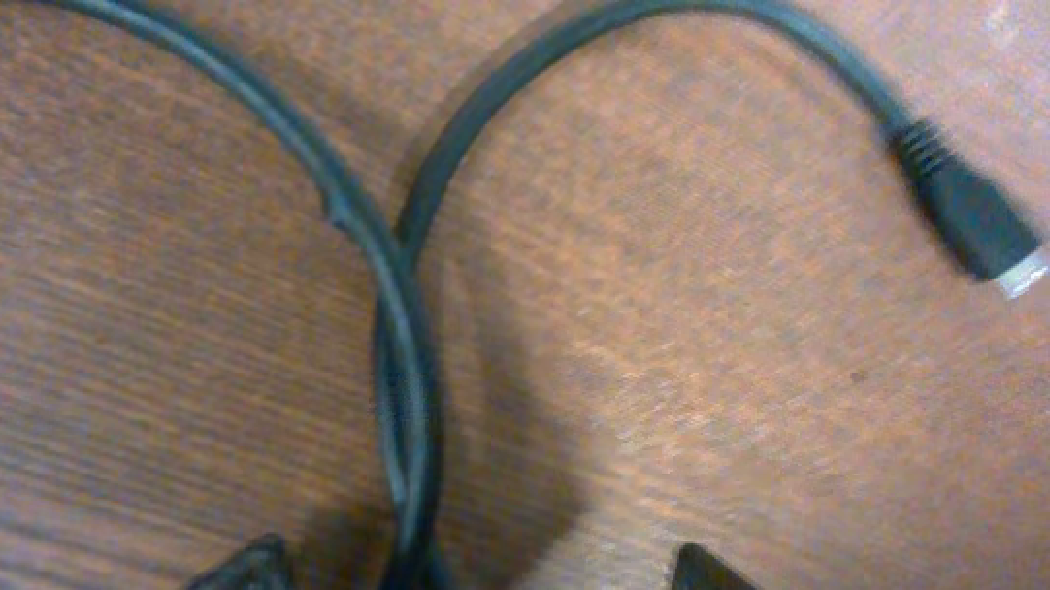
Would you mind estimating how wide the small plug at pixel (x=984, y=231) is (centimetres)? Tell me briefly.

The small plug at pixel (x=984, y=231): about 1.6 centimetres.

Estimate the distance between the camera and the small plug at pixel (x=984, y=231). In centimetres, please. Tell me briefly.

Looks like 14.5 centimetres.

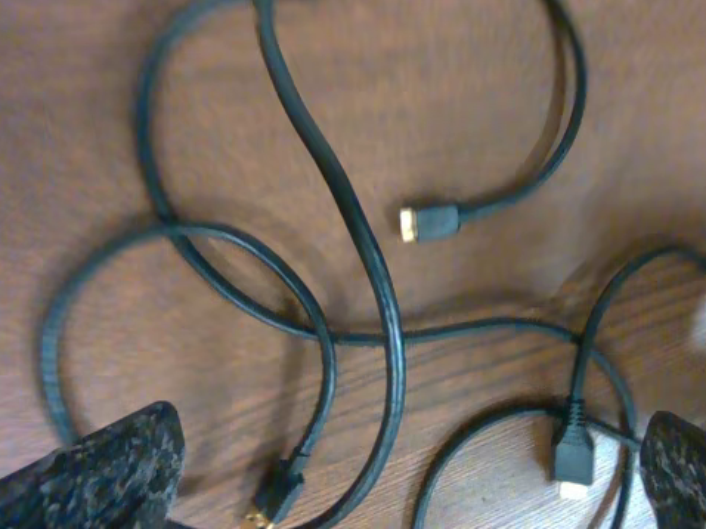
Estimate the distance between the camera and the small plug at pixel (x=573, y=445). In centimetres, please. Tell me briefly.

Looks like 23.5 centimetres.

